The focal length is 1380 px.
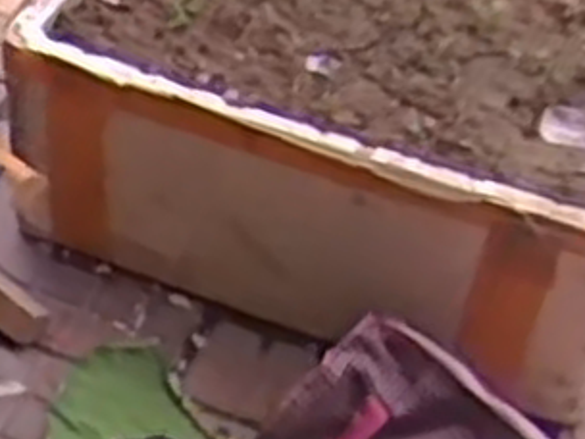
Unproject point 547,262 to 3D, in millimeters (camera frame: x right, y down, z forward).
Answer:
(185, 32, 1016)

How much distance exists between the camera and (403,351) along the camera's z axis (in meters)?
1.017

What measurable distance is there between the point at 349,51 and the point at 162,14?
0.159 m

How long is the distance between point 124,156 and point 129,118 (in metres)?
0.048

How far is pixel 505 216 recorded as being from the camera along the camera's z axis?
995 millimetres

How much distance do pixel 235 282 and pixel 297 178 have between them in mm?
162

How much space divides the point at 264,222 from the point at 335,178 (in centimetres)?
9.9

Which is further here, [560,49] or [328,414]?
[560,49]

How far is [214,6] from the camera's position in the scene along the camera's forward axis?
3.833 ft

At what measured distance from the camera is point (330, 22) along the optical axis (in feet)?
3.871

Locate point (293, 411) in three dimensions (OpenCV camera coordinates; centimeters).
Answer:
(0.1, 14.1, 101.7)

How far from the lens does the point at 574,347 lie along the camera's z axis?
107.0 centimetres

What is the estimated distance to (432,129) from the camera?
107.1 cm

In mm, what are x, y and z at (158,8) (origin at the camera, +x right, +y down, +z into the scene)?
(-112, -177, 1160)

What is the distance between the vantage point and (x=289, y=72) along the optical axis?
111.7 cm

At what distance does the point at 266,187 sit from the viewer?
1071 millimetres

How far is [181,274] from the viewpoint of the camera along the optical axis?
118.3 cm

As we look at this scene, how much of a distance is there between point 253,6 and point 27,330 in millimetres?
332

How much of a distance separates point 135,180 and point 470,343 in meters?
0.302
